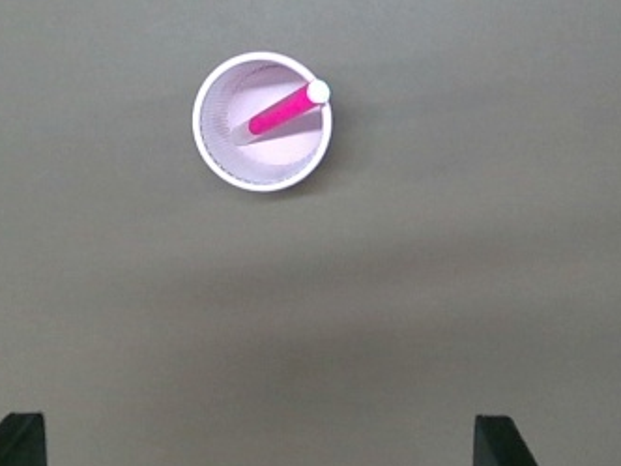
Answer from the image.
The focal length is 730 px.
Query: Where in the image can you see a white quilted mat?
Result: white quilted mat not found
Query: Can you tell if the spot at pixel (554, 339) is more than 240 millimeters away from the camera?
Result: yes
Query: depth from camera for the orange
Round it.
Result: not in this picture
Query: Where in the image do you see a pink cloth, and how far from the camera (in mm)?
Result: pink cloth not found
